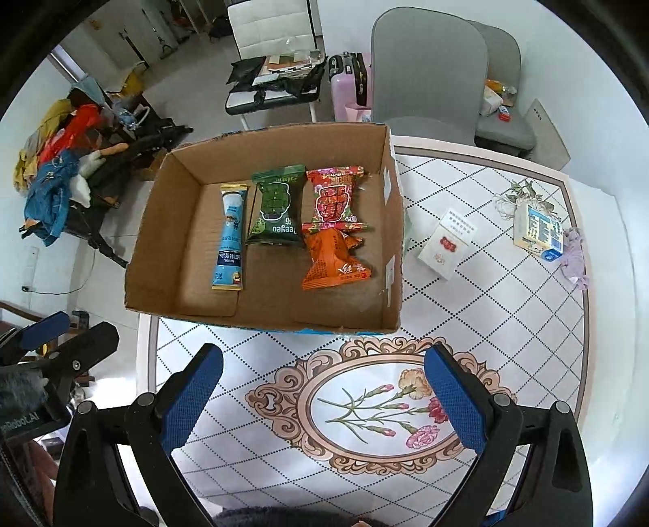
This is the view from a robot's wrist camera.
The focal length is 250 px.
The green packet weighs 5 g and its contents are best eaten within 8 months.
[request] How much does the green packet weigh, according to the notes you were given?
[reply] The green packet weighs 5 g.
[request] What's the range from the camera to the white card pack at pixel (446, 243)? Round it. Answer in a sentence.
[reply] The range from the camera to the white card pack at pixel (446, 243) is 33 cm.
[request] What depth would a depth sensor at the camera report for the green packet at pixel (278, 213)? Round it. Answer in a sentence.
[reply] In camera coordinates, the green packet at pixel (278, 213) has a depth of 33 cm.
[request] What is the true 3D distance from the long blue packet at pixel (230, 237) to the open cardboard box at pixel (146, 260)? Round it. Answer in a sentence.
[reply] The direct distance between the long blue packet at pixel (230, 237) and the open cardboard box at pixel (146, 260) works out to 13 cm.
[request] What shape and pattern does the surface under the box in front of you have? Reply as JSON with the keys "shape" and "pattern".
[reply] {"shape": "rounded", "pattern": "diamond lattice with a floral medallion"}
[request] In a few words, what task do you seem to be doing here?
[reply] Packing or unpacking snack packets
[request] Along the viewing direction, how far away is point (199, 112)? Round it. Tell me briefly.
[reply] The camera is separated from point (199, 112) by 155 cm.
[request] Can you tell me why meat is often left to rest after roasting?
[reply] Resting lets the juices settle back through the meat, so less runs out when it is carved.
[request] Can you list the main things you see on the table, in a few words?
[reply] Cardboard box, snack packets, white packet, small carton
